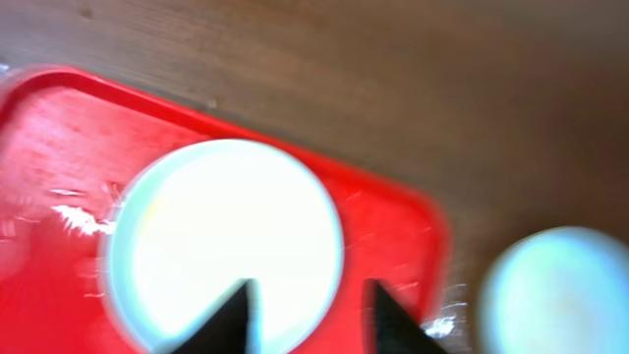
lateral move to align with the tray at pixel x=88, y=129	19 cm left.
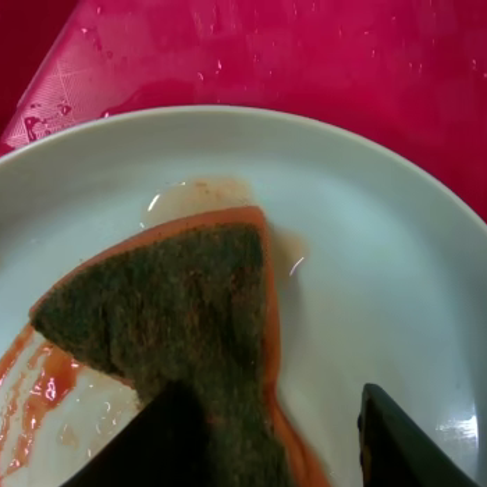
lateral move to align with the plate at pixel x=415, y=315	4 cm right.
